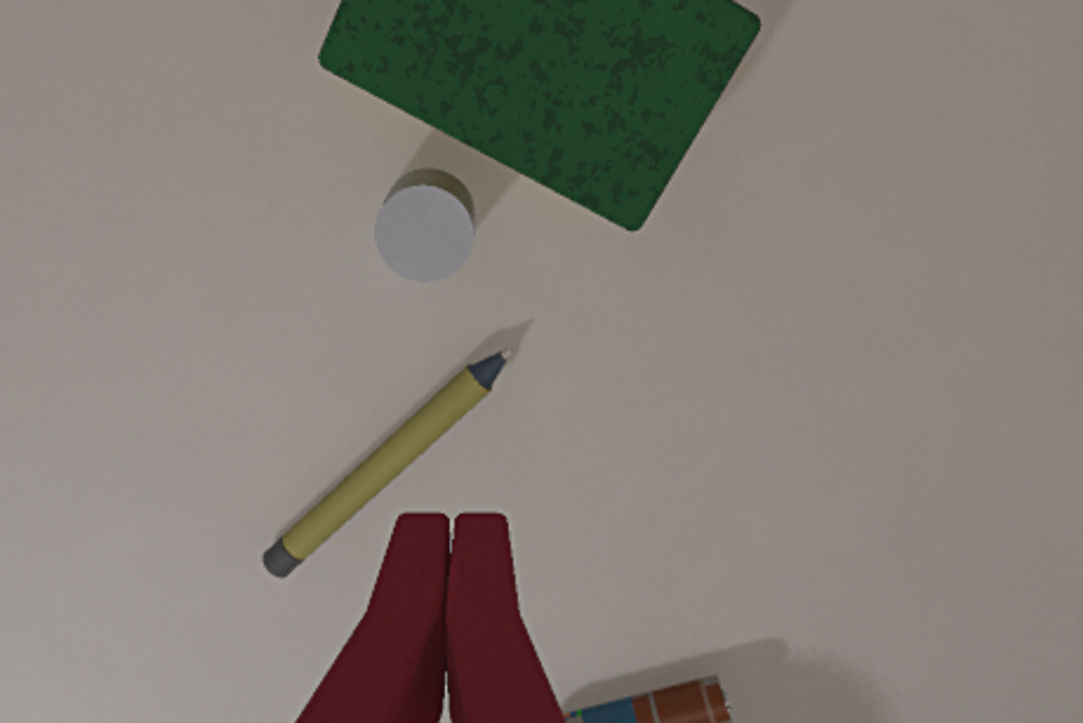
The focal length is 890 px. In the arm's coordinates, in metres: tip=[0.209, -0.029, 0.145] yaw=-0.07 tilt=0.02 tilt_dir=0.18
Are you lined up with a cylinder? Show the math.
Cylinder: pixel (427, 224)
Where the gripper would land: (468, 307)
Error right in the image ≈ -0.011 m
Error up in the image ≈ 0.035 m
Image right, in the arm's axes = (cos(yaw), sin(yaw)) = (cos(-0.07), sin(-0.07)) = (0.998, -0.070)
Image up, in the arm's axes = (-sin(yaw), cos(yaw)) = (0.070, 0.998)
Move = error right × image right + error up × image up = -0.011 × (0.998, -0.070) + 0.035 × (0.070, 0.998) = (-0.009, 0.036) m
New position = tip + move = (0.209, -0.029) + (-0.009, 0.036) = (0.200, 0.007) m
Distance to move = √((-0.009)² + 0.036²) = 0.037 m
Lined up (within 0.02 m)? 0.037 ≥ 0.02, so no
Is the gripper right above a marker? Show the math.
Marker: pixel (384, 465)
Where the gripper would land: (468, 307)
Error right in the image ≈ -0.030 m
Error up in the image ≈ -0.054 m
Image right, in the arm's axes = (cos(yaw), sin(yaw)) = (cos(-0.07), sin(-0.07)) = (0.998, -0.070)
Image up, in the arm's axes = (-sin(yaw), cos(yaw)) = (0.070, 0.998)
Move = error right × image right + error up × image up = -0.030 × (0.998, -0.070) + (-0.054) × (0.070, 0.998) = (-0.034, -0.052) m
New position = tip + move = (0.209, -0.029) + (-0.034, -0.052) = (0.175, -0.081) m
Distance to move = √((-0.034)² + (-0.052)²) = 0.062 m
Lined up (within 0.02 m)? 0.062 ≥ 0.02, so no
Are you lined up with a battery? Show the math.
Battery: pixel (650, 719)
Where the gripper would land: (468, 307)
Error right in the image ≈ 0.070 m
Error up in the image ≈ -0.168 m
Image right, in the arm's axes = (cos(yaw), sin(yaw)) = (cos(-0.07), sin(-0.07)) = (0.998, -0.070)
Image up, in the arm's axes = (-sin(yaw), cos(yaw)) = (0.070, 0.998)
Move = error right × image right + error up × image up = 0.070 × (0.998, -0.070) + (-0.168) × (0.070, 0.998) = (0.058, -0.173) m
New position = tip + move = (0.209, -0.029) + (0.058, -0.173) = (0.267, -0.202) m
Distance to move = √(0.058² + (-0.173)²) = 0.182 m
Lined up (within 0.02 m)? 0.182 ≥ 0.02, so no
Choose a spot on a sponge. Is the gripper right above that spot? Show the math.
Sponge: pixel (533, 29)
Where the gripper would land: (468, 307)
Error right in the image ≈ 0.020 m
Error up in the image ≈ 0.090 m
Image right, in the arm's axes = (cos(yaw), sin(yaw)) = (cos(-0.07), sin(-0.07)) = (0.998, -0.070)
Image up, in the arm's axes = (-sin(yaw), cos(yaw)) = (0.070, 0.998)
Move = error right × image right + error up × image up = 0.020 × (0.998, -0.070) + 0.090 × (0.070, 0.998) = (0.026, 0.088) m
New position = tip + move = (0.209, -0.029) + (0.026, 0.088) = (0.235, 0.059) m
Distance to move = √(0.026² + 0.088²) = 0.092 m
Lined up (within 0.02 m)? 0.092 ≥ 0.02, so no
